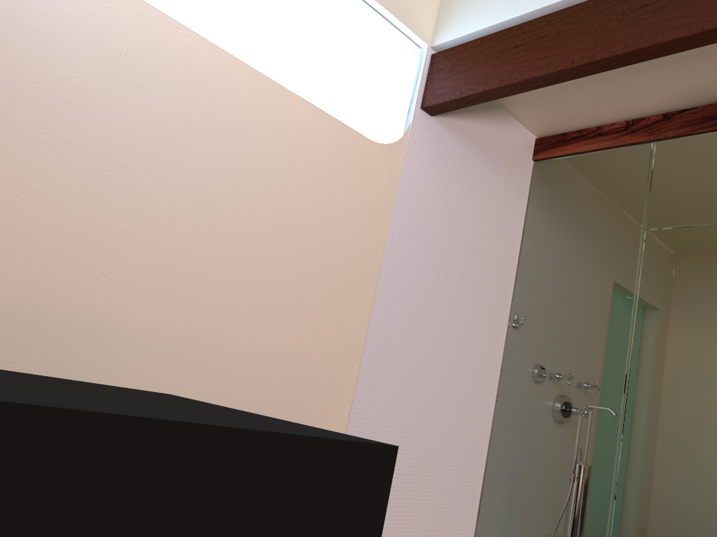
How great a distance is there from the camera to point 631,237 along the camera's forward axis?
3067mm

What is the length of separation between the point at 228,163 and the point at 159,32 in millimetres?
459

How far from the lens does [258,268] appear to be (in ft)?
7.30

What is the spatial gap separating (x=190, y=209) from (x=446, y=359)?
1502 millimetres

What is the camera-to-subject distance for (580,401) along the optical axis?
3.00 m

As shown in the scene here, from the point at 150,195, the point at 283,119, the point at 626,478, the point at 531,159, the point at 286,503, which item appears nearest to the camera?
the point at 286,503

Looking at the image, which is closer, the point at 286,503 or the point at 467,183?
the point at 286,503

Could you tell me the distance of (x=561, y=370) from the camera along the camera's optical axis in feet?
10.2

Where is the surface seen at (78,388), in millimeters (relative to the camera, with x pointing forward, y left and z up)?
(1136, 514, -174)

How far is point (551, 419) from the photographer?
308 cm

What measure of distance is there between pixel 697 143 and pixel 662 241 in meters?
0.51

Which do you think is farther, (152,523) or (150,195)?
(150,195)

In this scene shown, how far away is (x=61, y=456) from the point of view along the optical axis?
683mm

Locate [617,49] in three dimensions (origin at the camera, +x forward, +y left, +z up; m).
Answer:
(2.26, -0.95, 0.89)

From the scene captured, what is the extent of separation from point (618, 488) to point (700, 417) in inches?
18.7

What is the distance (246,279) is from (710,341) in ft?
6.55

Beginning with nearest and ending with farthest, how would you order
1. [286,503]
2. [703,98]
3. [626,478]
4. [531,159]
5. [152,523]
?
[152,523] → [286,503] → [626,478] → [703,98] → [531,159]

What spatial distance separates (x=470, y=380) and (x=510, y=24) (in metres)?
1.69

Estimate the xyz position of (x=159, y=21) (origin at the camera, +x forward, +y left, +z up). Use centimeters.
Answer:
(199, 64, 88)

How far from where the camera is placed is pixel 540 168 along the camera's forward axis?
3.58 metres

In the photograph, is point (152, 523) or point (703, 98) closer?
point (152, 523)

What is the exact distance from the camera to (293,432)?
37.4 inches

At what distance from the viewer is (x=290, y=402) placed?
2337 mm
